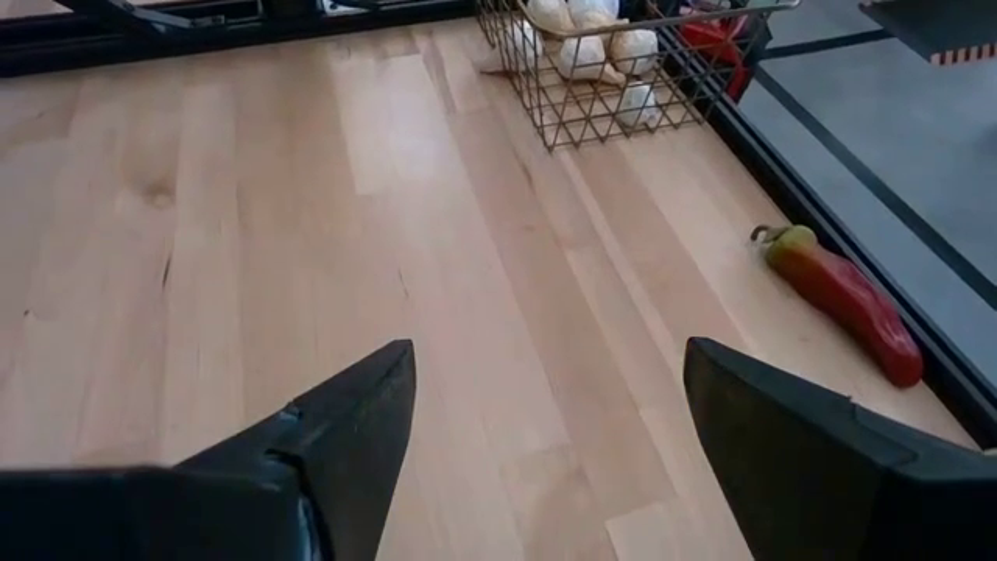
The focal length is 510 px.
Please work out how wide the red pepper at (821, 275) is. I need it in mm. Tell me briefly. The red pepper at (821, 275) has a width of 34 millimeters.
